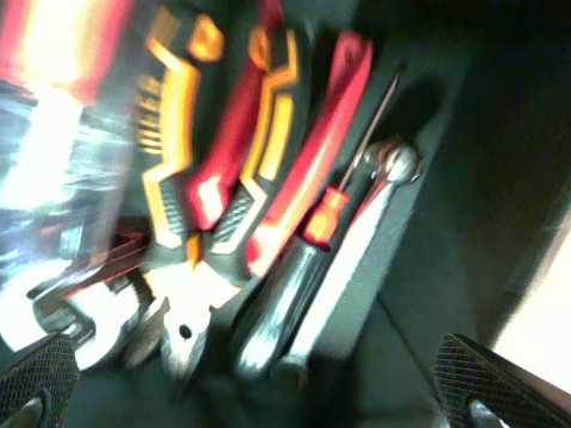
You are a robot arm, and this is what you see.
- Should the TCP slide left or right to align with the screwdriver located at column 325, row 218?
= right
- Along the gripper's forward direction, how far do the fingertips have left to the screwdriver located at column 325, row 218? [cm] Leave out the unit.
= 7
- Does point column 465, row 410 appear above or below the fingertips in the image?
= below
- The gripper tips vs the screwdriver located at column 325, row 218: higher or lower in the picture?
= lower
